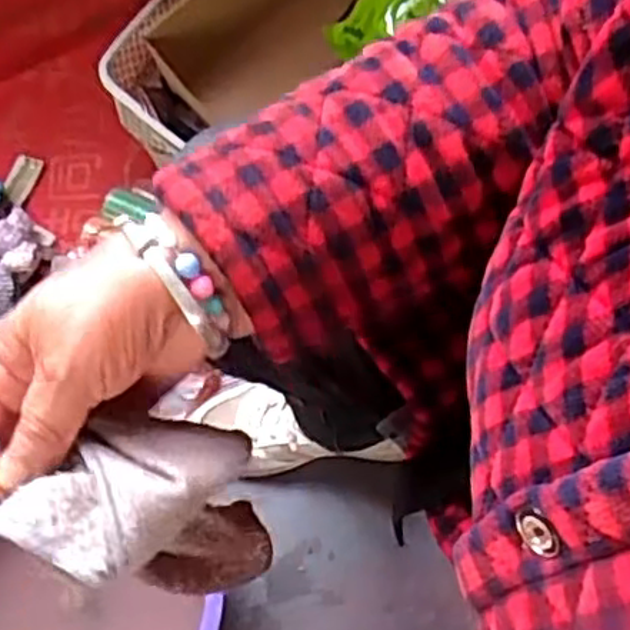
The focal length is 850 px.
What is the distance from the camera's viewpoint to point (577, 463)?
230mm

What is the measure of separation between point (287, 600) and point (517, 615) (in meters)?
0.608

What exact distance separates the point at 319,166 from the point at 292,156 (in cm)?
1.1

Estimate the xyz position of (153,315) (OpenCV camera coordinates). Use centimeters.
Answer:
(-6.2, 0.1, 34.4)

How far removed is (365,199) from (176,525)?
0.150 m

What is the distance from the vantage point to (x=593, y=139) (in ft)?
0.820

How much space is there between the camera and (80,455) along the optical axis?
13.66 inches

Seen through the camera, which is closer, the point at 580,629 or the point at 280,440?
the point at 580,629

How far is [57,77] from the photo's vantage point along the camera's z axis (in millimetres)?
1127

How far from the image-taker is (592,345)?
237 millimetres

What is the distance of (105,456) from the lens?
13.56 inches

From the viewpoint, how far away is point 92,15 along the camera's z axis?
1181 mm

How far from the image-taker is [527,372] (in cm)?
26.9

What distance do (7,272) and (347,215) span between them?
0.714m

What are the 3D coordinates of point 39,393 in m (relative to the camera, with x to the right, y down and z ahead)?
(-0.105, 0.032, 0.338)

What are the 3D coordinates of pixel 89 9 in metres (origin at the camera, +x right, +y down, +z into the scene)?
(-0.282, -0.383, 1.185)

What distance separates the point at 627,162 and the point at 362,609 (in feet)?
2.166

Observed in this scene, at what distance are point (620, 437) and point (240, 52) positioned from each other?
826mm

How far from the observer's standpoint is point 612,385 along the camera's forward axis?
0.224m
